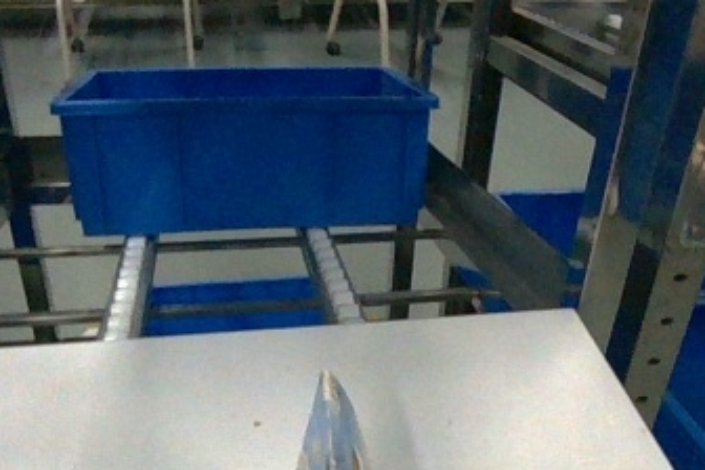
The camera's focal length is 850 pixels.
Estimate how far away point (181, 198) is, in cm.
105.1
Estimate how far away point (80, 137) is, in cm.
99.7
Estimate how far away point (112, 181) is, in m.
1.028
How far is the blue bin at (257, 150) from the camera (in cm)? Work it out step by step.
Actual size ~ 43.4 cm
Edge pixels: (68, 153), (425, 148)
Size in the image = sqrt((425 - 68)**2 + (153 - 148)**2) = 357 px
Depth = focal length * actual size / size in the image = 850 * 43.4 / 357 = 103.3 cm
